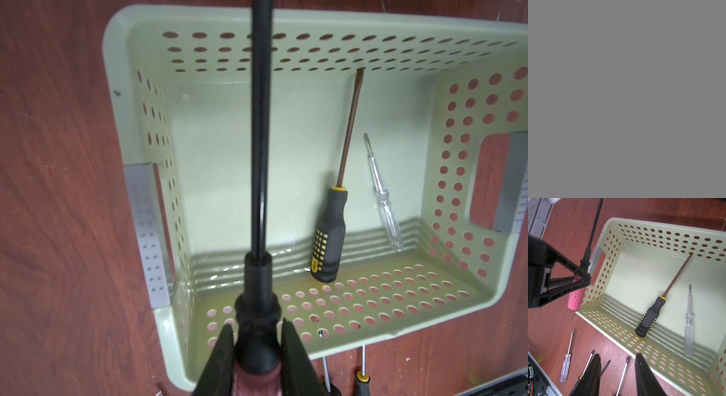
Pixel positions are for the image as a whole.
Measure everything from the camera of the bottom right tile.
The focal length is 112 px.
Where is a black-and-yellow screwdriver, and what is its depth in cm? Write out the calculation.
Position in the image: (647, 319)
Edges: (638, 336), (689, 255)
Size in the image = sqrt((689 - 638)^2 + (336 - 255)^2) = 96 px
Real size: about 18.7 cm
Distance = focal length * real size / size in the image = 112 * 18.7 / 96 = 21.8 cm
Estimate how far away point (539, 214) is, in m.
0.546
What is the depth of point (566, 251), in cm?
41.5
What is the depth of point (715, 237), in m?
0.163
